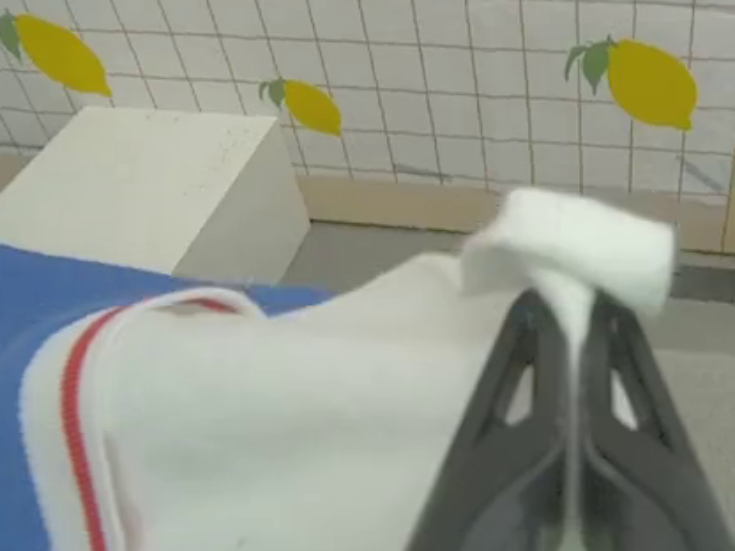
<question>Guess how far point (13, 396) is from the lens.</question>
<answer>16.9 centimetres.</answer>
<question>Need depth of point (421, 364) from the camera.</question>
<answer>13.4 centimetres.</answer>
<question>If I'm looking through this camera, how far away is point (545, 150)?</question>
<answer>84.1 centimetres.</answer>
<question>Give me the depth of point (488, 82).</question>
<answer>80.4 centimetres.</answer>
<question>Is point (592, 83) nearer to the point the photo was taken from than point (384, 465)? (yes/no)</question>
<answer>No.</answer>
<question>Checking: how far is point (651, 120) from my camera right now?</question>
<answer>77.7 centimetres.</answer>
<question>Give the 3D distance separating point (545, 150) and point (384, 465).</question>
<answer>74.3 centimetres.</answer>
